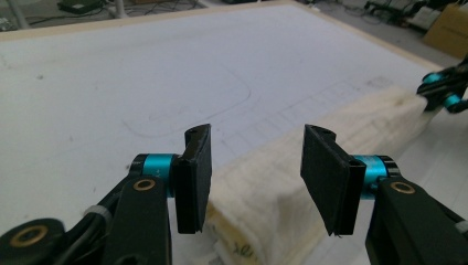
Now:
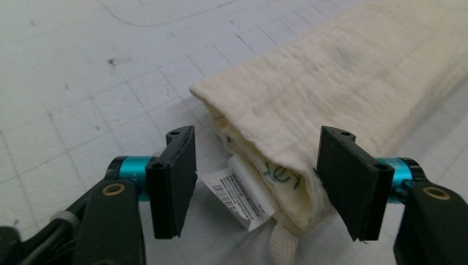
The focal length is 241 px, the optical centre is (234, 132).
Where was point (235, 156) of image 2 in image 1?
[218, 241]
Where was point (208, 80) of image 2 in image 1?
hidden
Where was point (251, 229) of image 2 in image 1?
out of view
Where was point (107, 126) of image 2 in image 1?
hidden
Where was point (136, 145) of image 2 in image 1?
hidden
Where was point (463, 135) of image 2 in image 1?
hidden
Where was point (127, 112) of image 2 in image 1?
hidden
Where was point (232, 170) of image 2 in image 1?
[218, 254]
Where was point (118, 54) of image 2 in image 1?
hidden
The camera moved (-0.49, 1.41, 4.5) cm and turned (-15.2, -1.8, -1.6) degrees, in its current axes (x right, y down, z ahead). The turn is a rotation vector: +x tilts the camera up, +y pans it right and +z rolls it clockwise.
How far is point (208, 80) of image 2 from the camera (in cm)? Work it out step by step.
Match in image 1: hidden, so can't triangulate
Estimated depth ≈ 11.3 cm
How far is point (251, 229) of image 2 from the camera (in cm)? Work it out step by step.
Match in image 1: out of view, so can't triangulate
Estimated depth ≈ 10.0 cm
